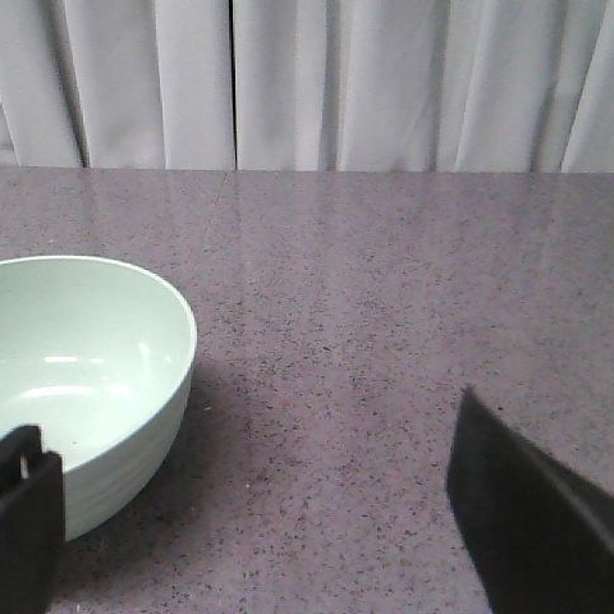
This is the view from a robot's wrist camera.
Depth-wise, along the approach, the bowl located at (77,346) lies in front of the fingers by 29.3 cm.
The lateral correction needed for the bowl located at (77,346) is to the left.
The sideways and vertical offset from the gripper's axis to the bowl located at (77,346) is 11.6 cm left and 11.5 cm down.
